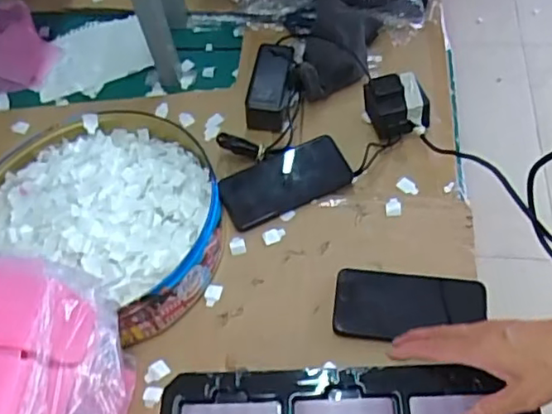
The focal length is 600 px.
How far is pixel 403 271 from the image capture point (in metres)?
0.706

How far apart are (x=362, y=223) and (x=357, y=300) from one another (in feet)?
0.347

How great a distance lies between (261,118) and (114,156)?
0.210 meters

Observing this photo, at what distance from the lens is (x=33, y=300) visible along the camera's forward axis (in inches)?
21.25

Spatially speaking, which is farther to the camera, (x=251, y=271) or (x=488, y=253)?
(x=488, y=253)

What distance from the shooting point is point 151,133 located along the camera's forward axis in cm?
81.1

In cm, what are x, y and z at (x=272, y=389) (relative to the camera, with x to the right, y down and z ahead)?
(-0.3, 17.0, 57.2)

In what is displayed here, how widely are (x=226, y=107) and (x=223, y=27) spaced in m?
0.182

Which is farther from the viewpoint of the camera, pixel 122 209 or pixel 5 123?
pixel 5 123

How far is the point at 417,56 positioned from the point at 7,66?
64.2 centimetres

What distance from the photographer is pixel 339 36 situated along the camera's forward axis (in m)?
0.841

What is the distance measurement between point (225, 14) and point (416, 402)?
2.271 feet

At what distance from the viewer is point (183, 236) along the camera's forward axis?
2.345 ft

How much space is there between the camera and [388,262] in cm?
71.3

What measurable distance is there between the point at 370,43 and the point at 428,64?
9.4 centimetres

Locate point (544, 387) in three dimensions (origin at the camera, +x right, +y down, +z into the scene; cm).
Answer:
(21.5, 14.4, 48.7)

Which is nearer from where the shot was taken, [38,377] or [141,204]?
[38,377]

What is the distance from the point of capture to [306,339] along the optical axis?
0.684 m

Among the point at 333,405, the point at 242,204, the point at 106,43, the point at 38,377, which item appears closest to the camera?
the point at 38,377

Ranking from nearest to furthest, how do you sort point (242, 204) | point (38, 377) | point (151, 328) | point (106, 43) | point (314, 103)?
point (38, 377) < point (151, 328) < point (242, 204) < point (314, 103) < point (106, 43)

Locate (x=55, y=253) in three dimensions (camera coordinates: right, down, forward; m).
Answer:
(-0.254, 0.053, 0.705)

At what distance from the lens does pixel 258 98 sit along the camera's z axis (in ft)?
2.664

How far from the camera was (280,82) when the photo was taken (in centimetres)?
81.7
